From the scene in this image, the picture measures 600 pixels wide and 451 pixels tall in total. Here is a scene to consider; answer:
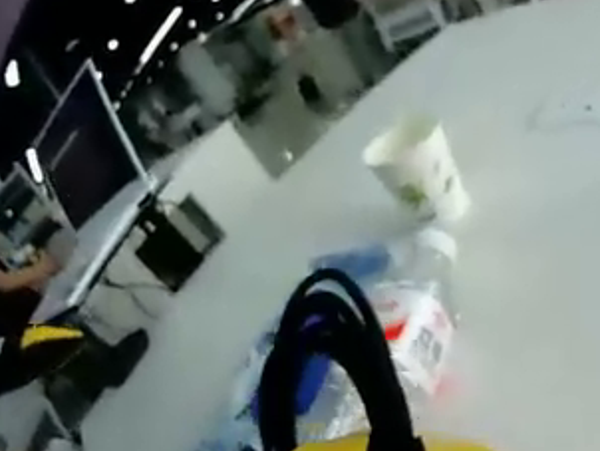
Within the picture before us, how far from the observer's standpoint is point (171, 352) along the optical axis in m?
0.492

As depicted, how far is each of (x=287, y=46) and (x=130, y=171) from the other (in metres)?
4.700

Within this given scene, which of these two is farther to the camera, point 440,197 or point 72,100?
point 72,100

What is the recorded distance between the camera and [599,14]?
1.639ft

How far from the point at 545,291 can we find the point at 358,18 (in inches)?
141.60

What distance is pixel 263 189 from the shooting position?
2155 millimetres

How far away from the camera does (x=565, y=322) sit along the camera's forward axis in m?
0.196

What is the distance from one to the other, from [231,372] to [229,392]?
0.086 feet

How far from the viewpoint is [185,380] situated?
41.8cm

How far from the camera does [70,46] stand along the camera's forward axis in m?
4.160

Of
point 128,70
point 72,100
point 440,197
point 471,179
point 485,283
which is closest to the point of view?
point 485,283

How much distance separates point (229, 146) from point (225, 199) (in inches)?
10.41

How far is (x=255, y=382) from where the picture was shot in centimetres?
32.4

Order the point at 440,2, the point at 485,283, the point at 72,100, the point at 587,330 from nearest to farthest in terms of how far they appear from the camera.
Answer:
the point at 587,330, the point at 485,283, the point at 72,100, the point at 440,2

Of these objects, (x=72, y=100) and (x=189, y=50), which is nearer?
(x=72, y=100)

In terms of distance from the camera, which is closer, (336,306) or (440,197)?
(336,306)

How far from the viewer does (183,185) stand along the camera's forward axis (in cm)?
198.0

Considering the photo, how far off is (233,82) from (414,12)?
2.991 metres

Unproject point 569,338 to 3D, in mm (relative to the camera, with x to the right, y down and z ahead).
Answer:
(142, 61, 187)

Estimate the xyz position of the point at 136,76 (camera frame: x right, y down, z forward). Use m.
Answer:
(-2.078, -1.803, 4.694)

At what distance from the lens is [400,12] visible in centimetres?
263.6

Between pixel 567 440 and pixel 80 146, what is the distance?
804mm

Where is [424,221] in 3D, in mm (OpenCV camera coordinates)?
(102, -4, 338)
